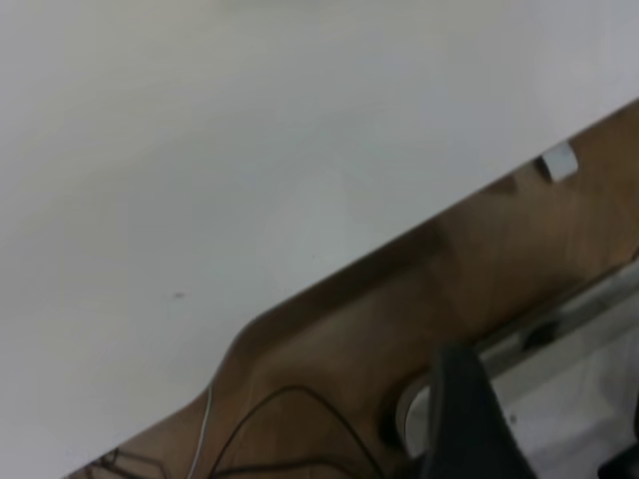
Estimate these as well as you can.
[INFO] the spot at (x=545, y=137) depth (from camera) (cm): 39.3
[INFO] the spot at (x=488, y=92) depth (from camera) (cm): 39.5
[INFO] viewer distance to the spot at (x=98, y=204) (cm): 38.4
